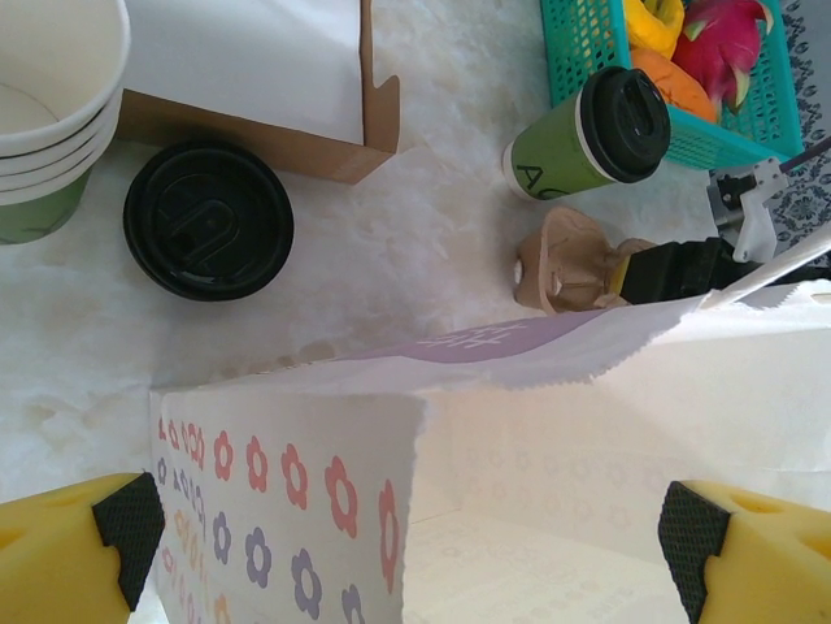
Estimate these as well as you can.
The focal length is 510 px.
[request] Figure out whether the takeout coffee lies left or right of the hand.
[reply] Easy: right.
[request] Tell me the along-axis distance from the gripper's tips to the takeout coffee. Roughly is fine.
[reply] About 32 centimeters, forward only.
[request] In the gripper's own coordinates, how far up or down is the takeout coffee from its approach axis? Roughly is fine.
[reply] Target offset 3 centimeters up.
